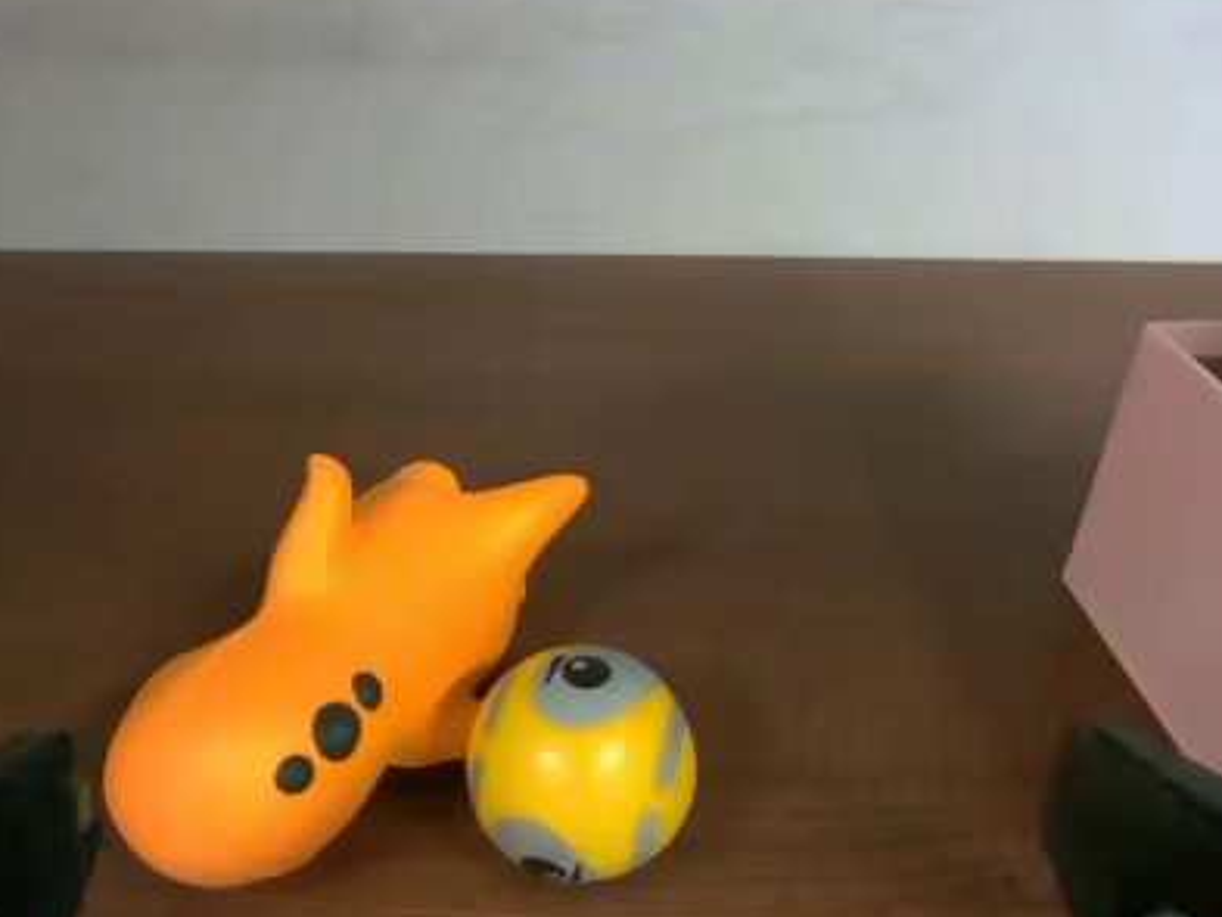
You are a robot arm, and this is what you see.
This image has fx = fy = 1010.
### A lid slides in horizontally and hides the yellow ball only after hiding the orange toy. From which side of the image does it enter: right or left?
Left.

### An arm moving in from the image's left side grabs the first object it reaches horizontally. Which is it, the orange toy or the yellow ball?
The orange toy.

